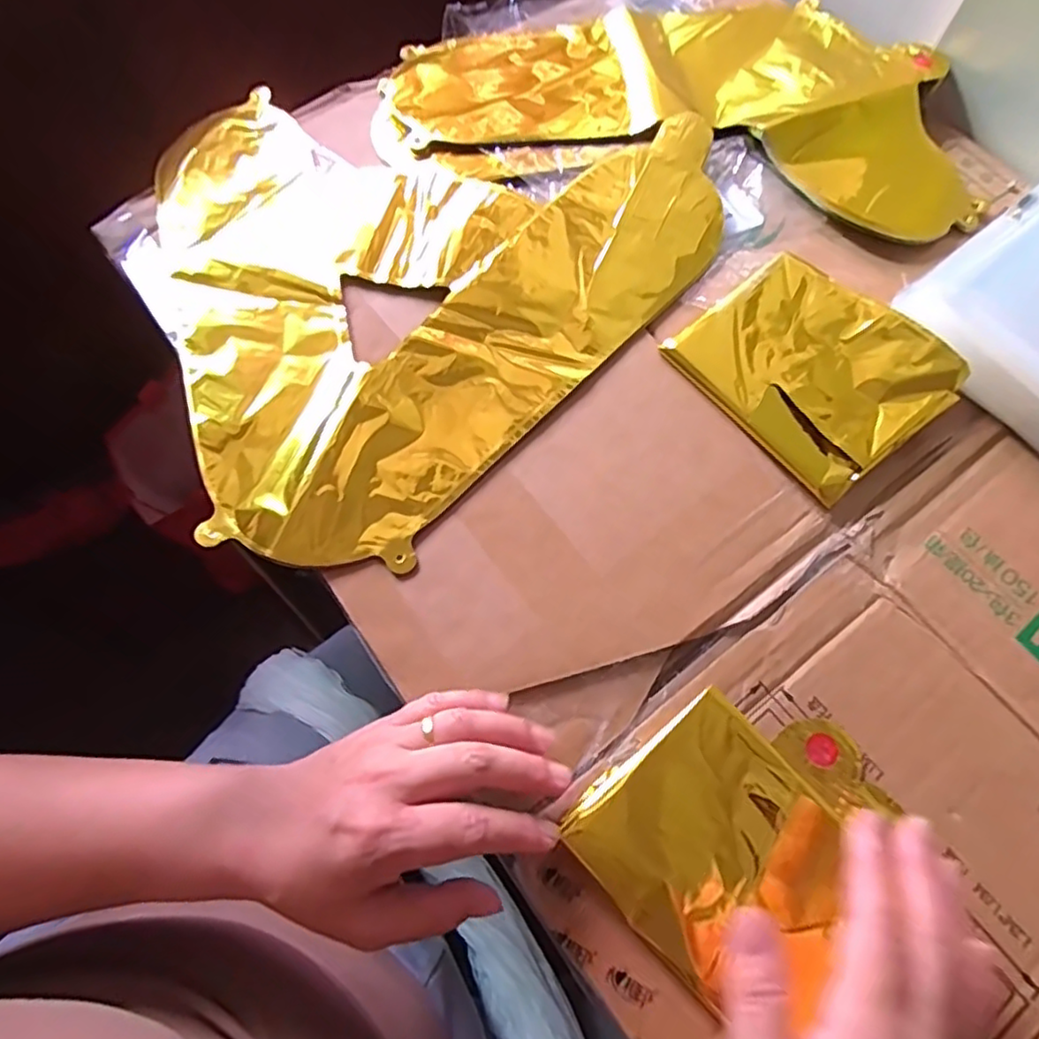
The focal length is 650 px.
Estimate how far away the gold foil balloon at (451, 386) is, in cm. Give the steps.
Opposite edges: (128, 259), (714, 259)
Physical span ≈ 36.9 cm
Span in pixels = 714 - 128 = 586 px
Distance = focal length · physical span / span in pixels = 650 · 36.9 / 586 = 40.9 cm
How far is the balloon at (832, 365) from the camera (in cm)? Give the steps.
Opposite edges: (733, 290), (902, 446)
Physical span ≈ 13.9 cm
Span in pixels = √((902 - 733)² + (446 - 290)²) = 230 px
Distance = focal length · physical span / span in pixels = 650 · 13.9 / 230 = 39.3 cm
